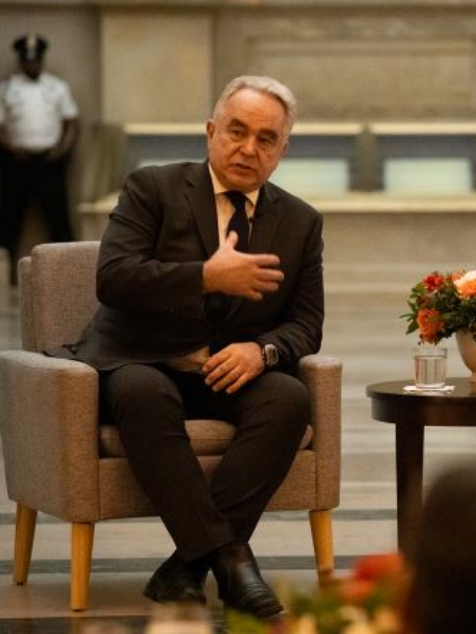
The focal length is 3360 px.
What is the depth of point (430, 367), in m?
8.820
